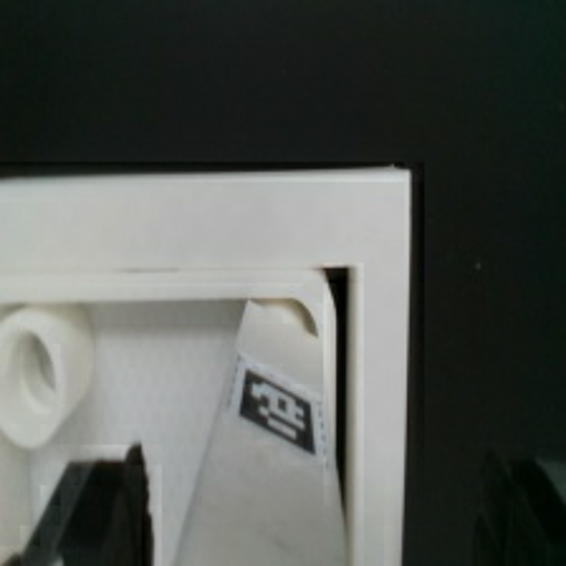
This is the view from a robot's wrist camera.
(1) which is deeper the black-white tag located at (x=279, y=405) or the round socket located at (x=31, y=370)
Tell me briefly.
Solution: Probably the round socket.
(2) which is deeper point (x=423, y=213) or point (x=44, y=198)
Tell me briefly.
Solution: Probably point (x=423, y=213).
(3) which is deeper point (x=261, y=415) or point (x=387, y=372)
Tell me briefly.
Solution: Probably point (x=387, y=372).
(4) Depth to point (x=162, y=387), please. Tell me briefly.
Solution: About 19.0cm.
